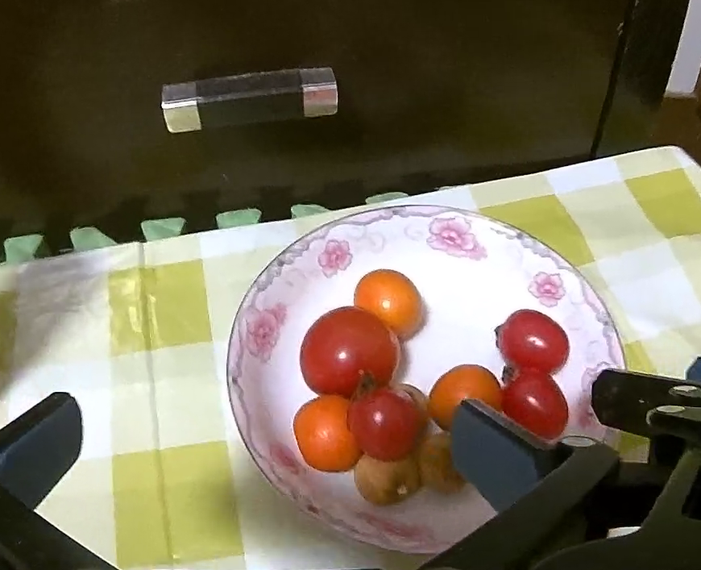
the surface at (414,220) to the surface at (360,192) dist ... 62mm
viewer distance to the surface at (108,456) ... 255mm
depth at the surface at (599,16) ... 305mm
